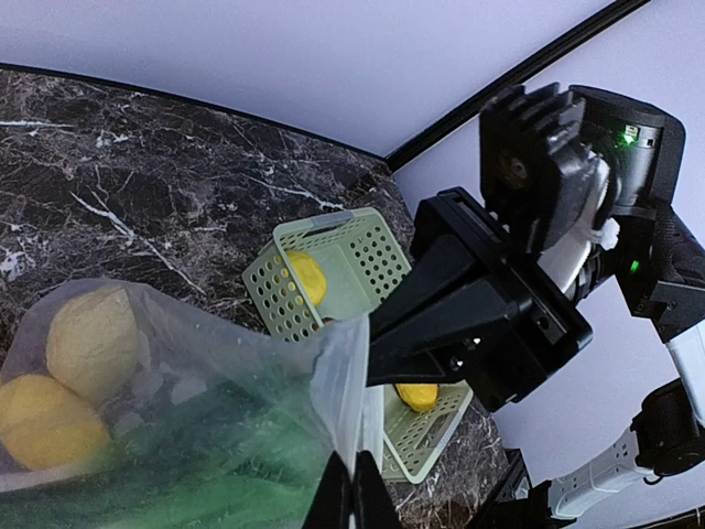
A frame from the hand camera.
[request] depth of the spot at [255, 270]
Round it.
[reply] 15 inches
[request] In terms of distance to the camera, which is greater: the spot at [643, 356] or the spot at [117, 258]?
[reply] the spot at [643, 356]
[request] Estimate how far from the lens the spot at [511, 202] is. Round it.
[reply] 5 inches
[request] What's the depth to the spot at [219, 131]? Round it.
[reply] 19 inches
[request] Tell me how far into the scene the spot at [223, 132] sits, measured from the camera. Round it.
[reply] 19 inches
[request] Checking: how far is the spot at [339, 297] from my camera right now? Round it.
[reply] 20 inches
